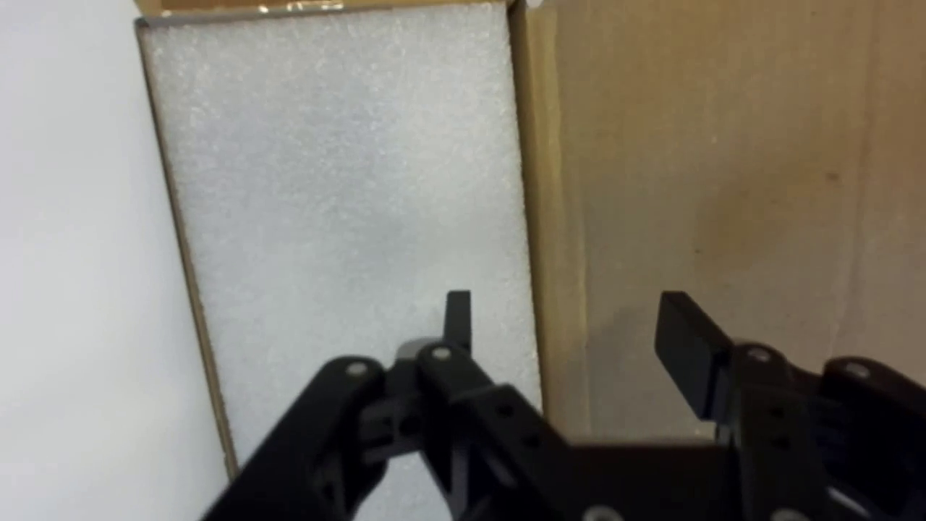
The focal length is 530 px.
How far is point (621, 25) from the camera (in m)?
0.198
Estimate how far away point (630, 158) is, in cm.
20.5
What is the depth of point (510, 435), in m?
0.089
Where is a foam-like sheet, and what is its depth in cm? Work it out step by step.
Location: (336, 114)
Opposite edges: (188, 246), (521, 181)
Apparent size = √((521 - 188)² + (246 - 181)²) = 339 px
Real size ≈ 12.1 cm
Depth = focal length · real size / apparent size = 530 · 12.1 / 339 = 18.9 cm
